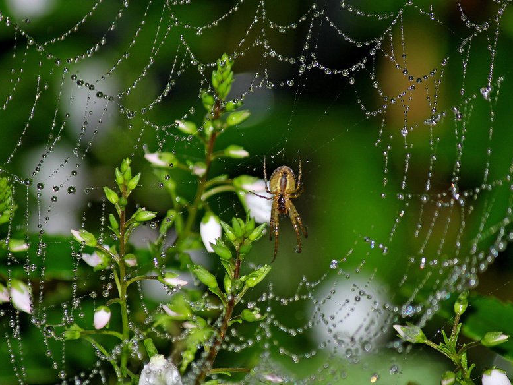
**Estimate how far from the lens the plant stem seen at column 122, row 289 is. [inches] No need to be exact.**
4 in

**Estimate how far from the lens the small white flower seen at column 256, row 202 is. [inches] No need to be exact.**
5 in

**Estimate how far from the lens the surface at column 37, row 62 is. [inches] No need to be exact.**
6 in

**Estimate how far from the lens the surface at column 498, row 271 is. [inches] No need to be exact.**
6 in

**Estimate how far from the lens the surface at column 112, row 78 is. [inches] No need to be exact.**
7 in

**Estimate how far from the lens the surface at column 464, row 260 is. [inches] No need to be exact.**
6 in

